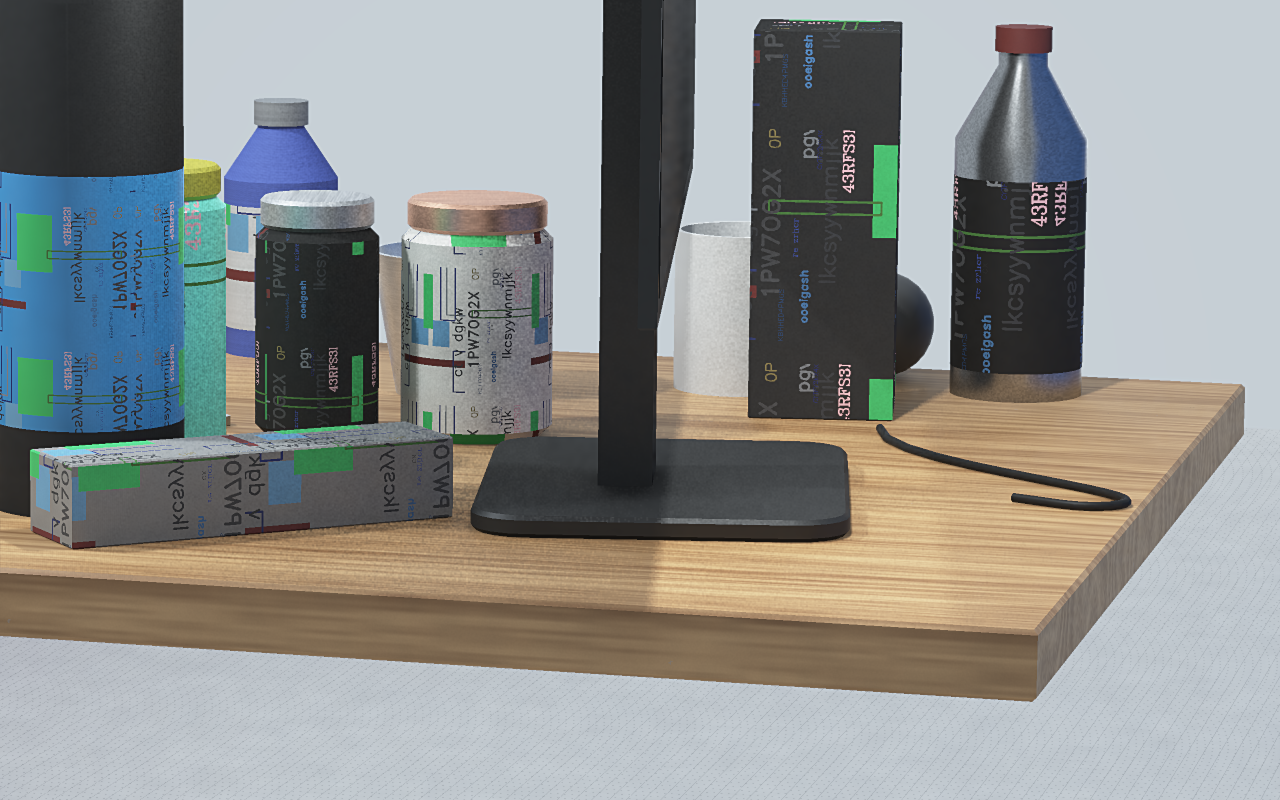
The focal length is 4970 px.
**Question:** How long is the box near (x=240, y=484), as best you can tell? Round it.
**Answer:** Approx. 0.2 metres.

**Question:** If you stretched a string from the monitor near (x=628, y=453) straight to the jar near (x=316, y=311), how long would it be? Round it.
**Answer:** Approx. 0.2 metres.

